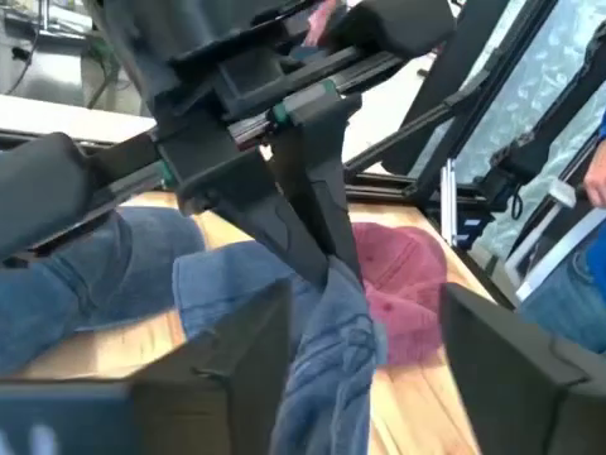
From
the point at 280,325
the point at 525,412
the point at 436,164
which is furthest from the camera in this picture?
the point at 436,164

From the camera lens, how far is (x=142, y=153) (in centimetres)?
15.1

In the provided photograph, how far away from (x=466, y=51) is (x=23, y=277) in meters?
2.65

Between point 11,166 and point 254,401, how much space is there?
0.10m

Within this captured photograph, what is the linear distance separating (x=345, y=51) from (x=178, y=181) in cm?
8.3

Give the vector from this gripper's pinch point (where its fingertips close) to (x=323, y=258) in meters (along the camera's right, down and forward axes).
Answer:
(-0.011, -0.008, 0.055)

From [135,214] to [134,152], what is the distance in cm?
30.1

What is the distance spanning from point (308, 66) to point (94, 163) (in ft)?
0.28

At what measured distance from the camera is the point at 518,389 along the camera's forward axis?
68mm

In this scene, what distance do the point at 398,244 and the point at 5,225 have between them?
0.47 m

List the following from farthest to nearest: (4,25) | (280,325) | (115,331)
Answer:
(4,25), (115,331), (280,325)

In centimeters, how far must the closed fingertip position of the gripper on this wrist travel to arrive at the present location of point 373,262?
42.9

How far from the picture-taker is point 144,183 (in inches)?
6.00

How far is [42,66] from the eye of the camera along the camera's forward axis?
2177mm

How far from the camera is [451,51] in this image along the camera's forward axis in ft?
8.10

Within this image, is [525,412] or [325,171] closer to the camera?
[525,412]

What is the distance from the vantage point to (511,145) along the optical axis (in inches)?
33.06

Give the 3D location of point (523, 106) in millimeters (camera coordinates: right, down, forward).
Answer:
(1328, -729, 2354)

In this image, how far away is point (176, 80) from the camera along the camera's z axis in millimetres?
138

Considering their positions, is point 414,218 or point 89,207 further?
point 414,218

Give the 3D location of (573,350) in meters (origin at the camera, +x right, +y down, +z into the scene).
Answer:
(0.047, 0.022, 0.067)

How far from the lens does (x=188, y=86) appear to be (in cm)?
14.0

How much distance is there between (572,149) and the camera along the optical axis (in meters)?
2.14

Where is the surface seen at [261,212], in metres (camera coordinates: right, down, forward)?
(-0.015, -0.005, 0.153)

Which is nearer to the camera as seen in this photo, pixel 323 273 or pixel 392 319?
pixel 323 273

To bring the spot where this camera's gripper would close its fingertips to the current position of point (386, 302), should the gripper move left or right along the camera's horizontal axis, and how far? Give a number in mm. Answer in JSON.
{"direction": "right", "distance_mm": 66}

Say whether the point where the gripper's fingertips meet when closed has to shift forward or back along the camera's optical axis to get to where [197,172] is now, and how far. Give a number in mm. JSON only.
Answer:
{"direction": "forward", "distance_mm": 31}
